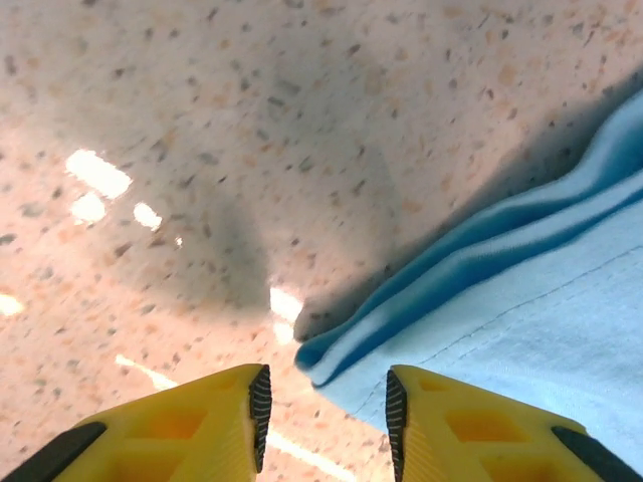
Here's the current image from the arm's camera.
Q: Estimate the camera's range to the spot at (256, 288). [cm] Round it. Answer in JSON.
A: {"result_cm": 10}
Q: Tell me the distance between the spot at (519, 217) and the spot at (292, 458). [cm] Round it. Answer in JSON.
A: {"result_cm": 11}
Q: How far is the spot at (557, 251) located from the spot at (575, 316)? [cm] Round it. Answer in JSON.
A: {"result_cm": 2}
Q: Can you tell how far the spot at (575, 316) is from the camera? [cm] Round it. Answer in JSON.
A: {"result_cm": 11}
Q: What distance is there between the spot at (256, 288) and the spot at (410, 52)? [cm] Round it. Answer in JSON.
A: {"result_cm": 7}
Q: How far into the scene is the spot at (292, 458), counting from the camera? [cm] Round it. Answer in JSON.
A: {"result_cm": 13}
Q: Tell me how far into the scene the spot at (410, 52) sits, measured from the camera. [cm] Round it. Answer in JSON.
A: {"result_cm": 8}
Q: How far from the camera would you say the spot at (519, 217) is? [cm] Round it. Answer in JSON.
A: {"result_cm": 10}
